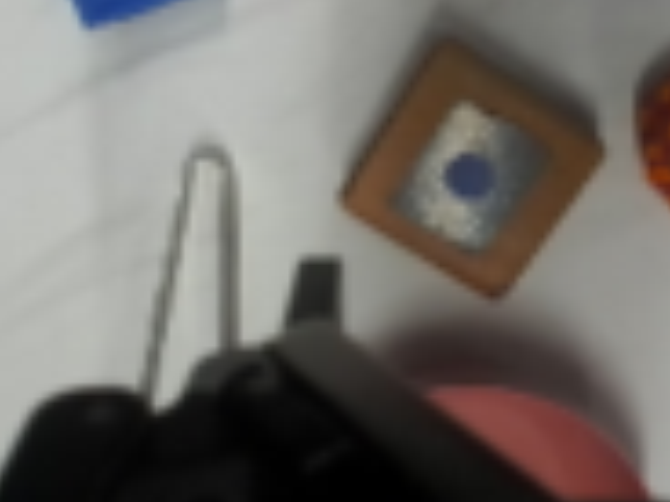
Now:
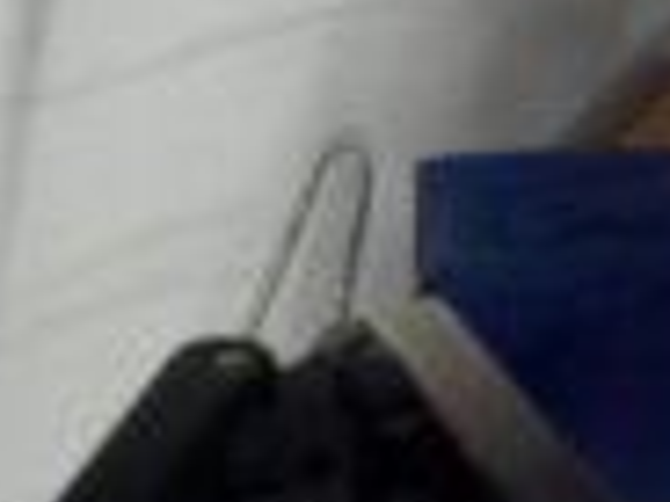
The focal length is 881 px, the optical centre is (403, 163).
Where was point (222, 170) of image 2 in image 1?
[116, 181]
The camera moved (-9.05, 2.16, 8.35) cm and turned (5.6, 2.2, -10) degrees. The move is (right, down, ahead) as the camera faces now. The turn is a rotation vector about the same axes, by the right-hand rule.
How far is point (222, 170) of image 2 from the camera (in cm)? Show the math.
Match in image 1: (116, 181)
Lens distortion: small
With the camera's turn undone = (116, 181) rotated by (-5.6, -2.2, 10) degrees = (71, 214)
Parallax in x = 71 − 222 = -151 px
Pixels from centre = 71 − 403 = -332 px
Depth = (focal length × move right − pixels from centre × move ahead) / parallax = (881 × (-9.05) − (-332) × 8.35) / (-151) = (-7973.05 − (-2772.2)) / (-151) = -5200.85 / (-151) = 34.4 cm
